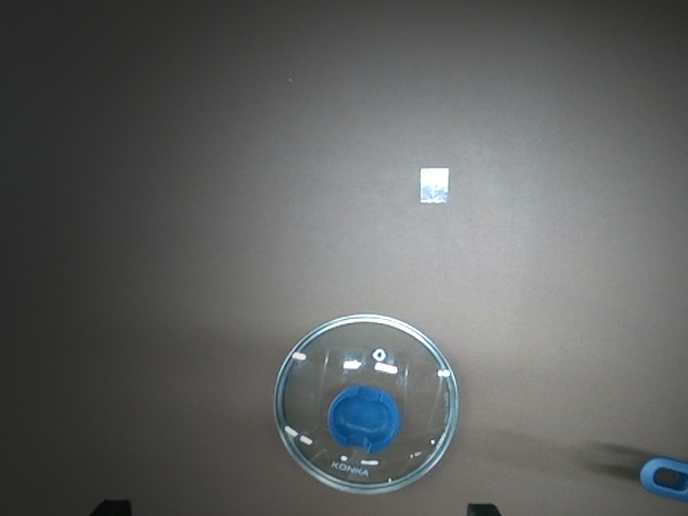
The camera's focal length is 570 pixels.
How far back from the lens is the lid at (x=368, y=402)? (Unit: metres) 0.496 metres.
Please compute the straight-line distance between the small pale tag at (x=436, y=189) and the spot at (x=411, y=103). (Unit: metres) 0.079 metres.
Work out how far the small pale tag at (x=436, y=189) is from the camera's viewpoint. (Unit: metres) 0.515 metres.
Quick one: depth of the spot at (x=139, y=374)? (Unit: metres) 0.535 metres.
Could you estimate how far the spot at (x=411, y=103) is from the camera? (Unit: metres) 0.514 metres.
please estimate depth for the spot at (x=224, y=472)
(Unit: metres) 0.533 metres.
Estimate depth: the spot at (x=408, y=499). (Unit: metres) 0.525 metres.
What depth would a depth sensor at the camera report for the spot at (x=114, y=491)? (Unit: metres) 0.539 metres.
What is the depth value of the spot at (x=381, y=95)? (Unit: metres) 0.515 metres.
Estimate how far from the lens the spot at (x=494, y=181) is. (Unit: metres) 0.512 metres.
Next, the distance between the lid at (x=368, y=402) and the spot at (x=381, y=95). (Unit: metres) 0.273 metres.
